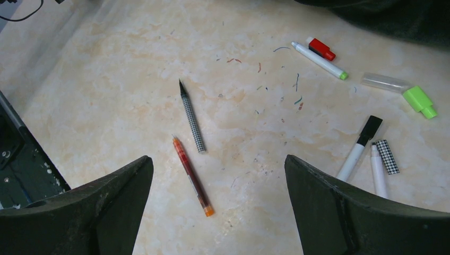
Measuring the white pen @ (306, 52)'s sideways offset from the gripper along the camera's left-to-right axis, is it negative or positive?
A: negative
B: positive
B
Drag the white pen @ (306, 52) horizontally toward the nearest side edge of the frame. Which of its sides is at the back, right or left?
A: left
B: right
A
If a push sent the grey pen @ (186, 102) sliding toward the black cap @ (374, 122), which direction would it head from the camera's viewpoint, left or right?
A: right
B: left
A
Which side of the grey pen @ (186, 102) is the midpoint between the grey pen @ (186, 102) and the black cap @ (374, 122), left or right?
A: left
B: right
B
